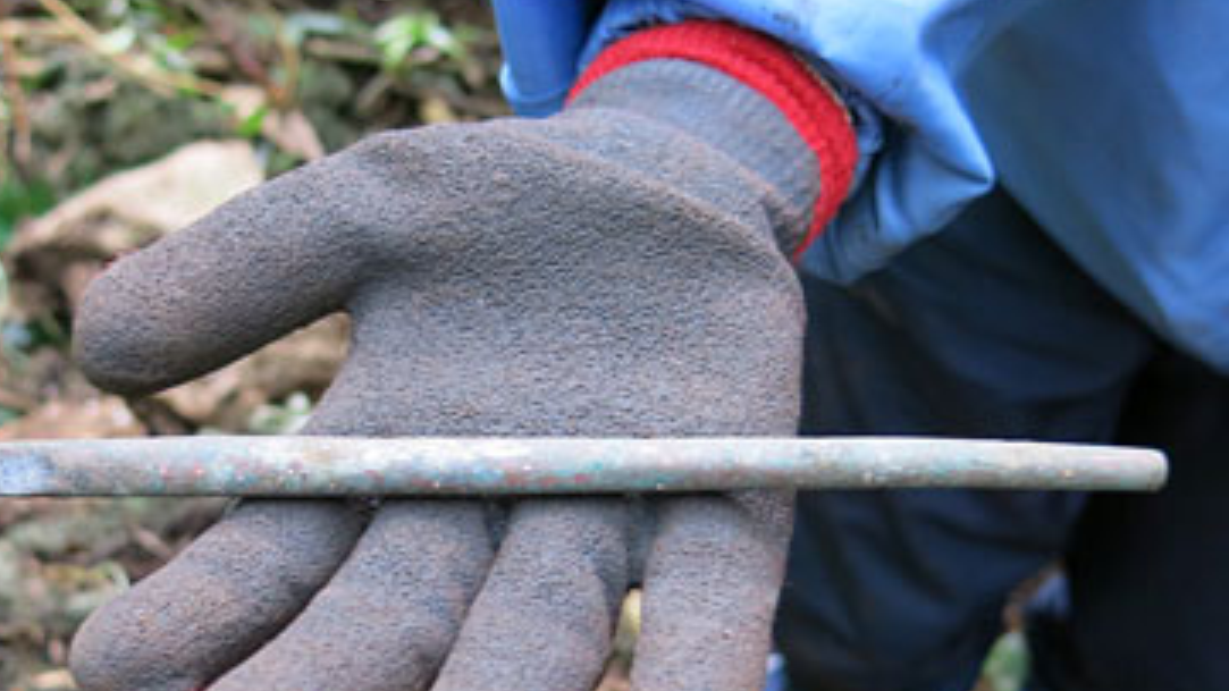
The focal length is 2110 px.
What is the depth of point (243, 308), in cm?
48.0
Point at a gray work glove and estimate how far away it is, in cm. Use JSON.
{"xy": [488, 345], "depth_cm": 50.0}
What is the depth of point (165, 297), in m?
0.475
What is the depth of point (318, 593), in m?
0.478
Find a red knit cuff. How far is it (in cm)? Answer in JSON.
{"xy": [767, 83], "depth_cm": 50.4}
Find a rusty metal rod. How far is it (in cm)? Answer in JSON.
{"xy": [468, 461], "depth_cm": 47.4}
